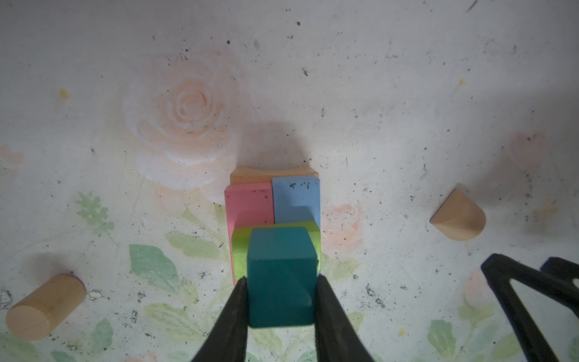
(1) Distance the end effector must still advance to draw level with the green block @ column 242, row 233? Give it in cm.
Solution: Around 2.9 cm forward.
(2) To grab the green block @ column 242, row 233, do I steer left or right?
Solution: Pretty sure it's left.
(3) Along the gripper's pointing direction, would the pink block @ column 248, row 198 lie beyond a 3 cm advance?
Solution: yes
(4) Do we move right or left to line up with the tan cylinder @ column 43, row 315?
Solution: Hmm, left.
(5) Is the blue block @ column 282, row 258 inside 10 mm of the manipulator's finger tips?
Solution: no
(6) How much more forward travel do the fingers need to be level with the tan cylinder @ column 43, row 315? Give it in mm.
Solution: Roughly 26 mm ahead of the tips.
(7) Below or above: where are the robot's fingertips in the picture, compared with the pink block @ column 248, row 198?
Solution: The robot's fingertips appear below the pink block @ column 248, row 198 in the picture.
